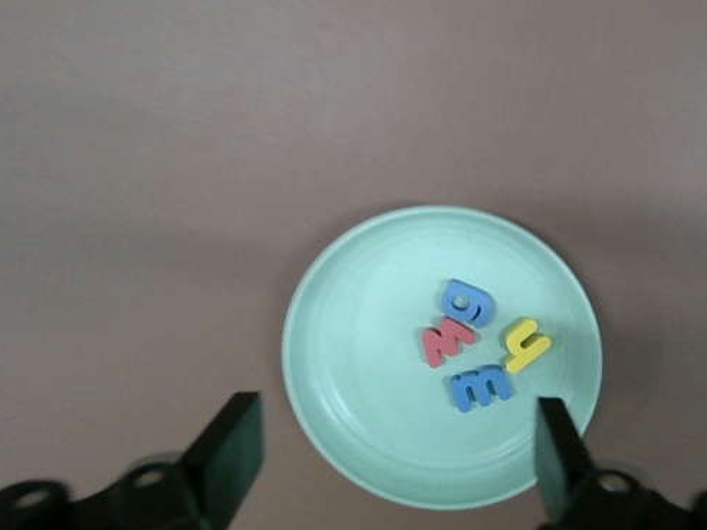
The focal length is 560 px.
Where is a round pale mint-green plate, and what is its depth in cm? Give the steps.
Pixel: (374, 408)
Opposite edges: (338, 467), (542, 241)
Size in the image = √((542 − 338)² + (467 − 241)²) = 304 px
Actual size ≈ 20.0 cm
Depth = focal length × actual size / size in the image = 560 × 20.0 / 304 = 36.8 cm
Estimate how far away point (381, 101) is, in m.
0.355
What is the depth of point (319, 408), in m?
0.372
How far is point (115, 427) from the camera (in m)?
0.398
